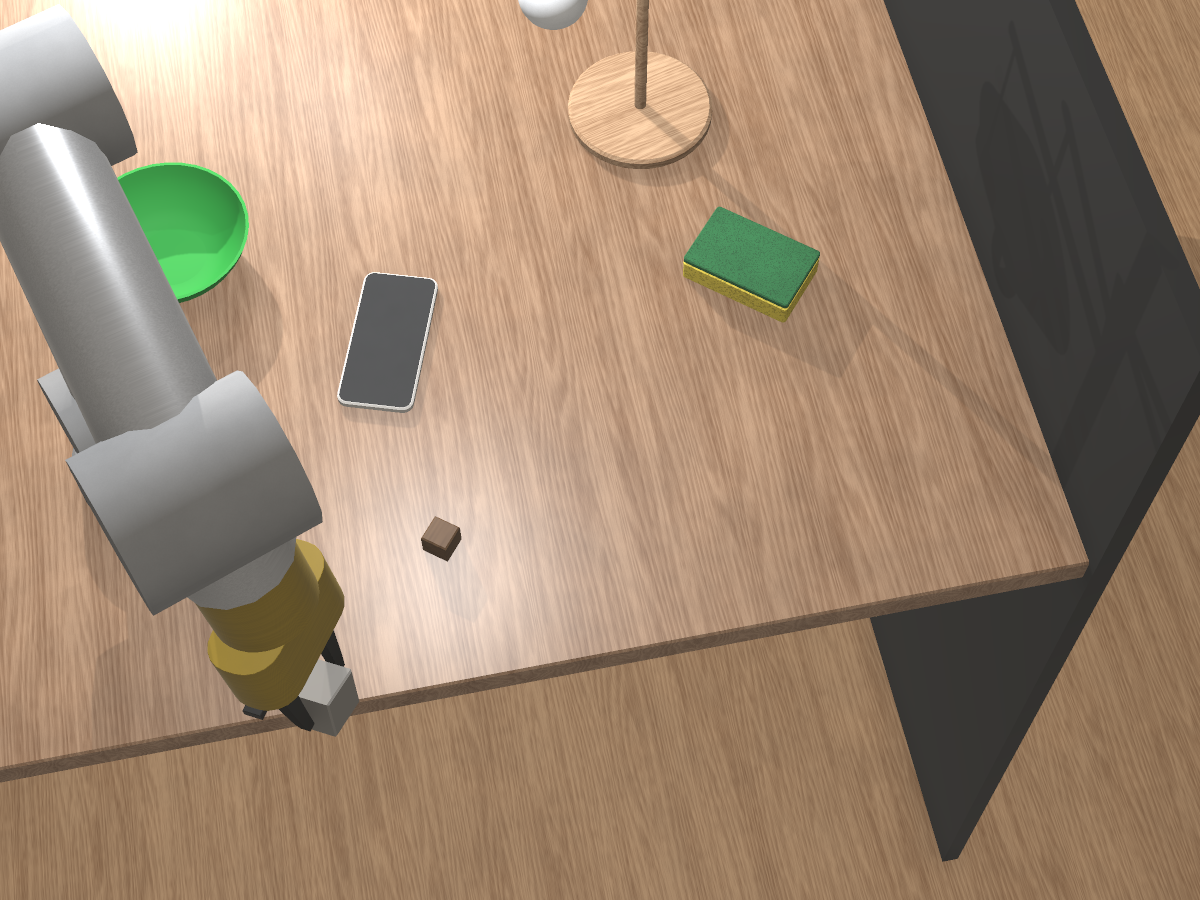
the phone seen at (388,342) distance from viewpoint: 5.6 feet
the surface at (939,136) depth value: 6.0 feet
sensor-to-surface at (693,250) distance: 5.7 feet
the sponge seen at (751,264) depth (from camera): 5.7 feet
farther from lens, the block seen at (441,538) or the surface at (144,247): the block seen at (441,538)
